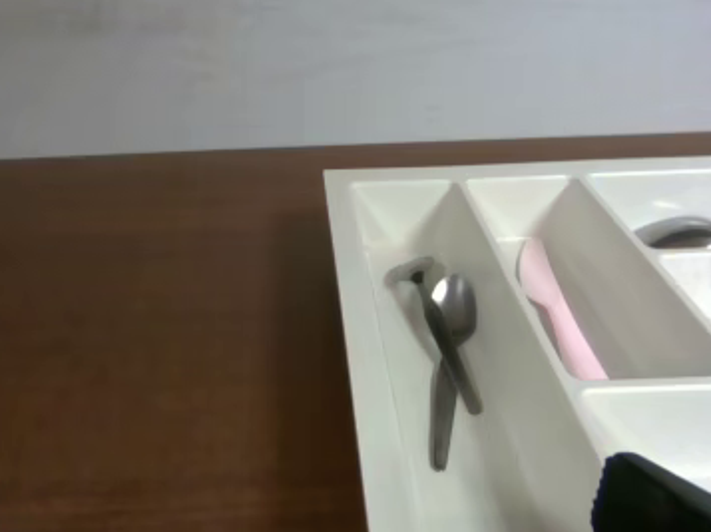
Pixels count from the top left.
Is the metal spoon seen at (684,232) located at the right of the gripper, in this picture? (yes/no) Yes
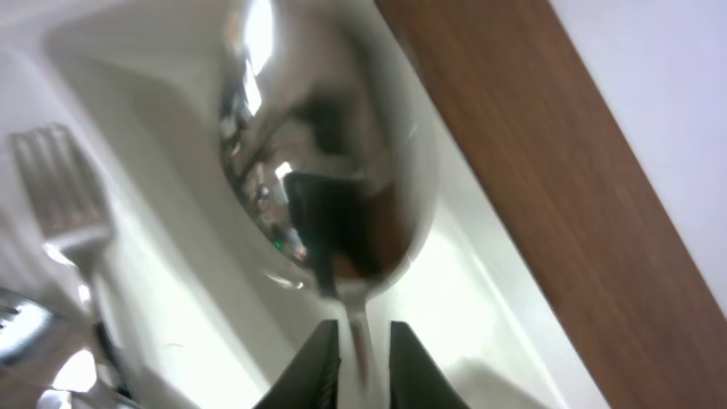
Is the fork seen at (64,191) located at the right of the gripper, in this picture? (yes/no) No
